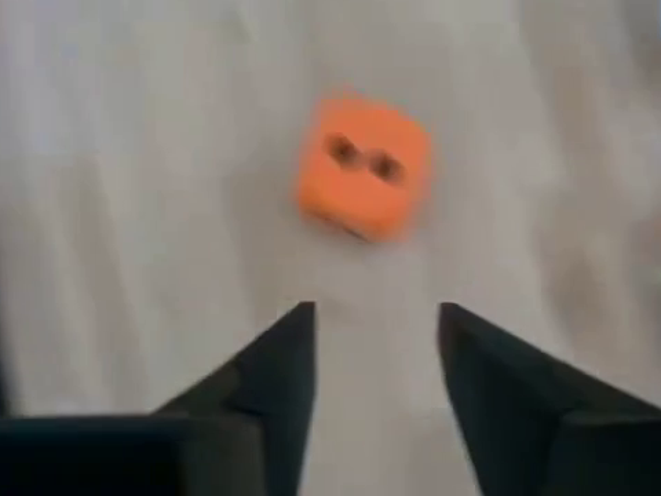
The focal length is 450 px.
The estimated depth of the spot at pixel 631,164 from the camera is 38.0 centimeters.
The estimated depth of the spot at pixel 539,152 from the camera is 37.8 centimeters.
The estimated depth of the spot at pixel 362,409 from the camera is 34.9 centimeters.
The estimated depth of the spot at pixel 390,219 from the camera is 31.0 centimeters.
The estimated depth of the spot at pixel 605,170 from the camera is 37.9 centimeters.
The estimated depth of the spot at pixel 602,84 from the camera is 38.7 centimeters.
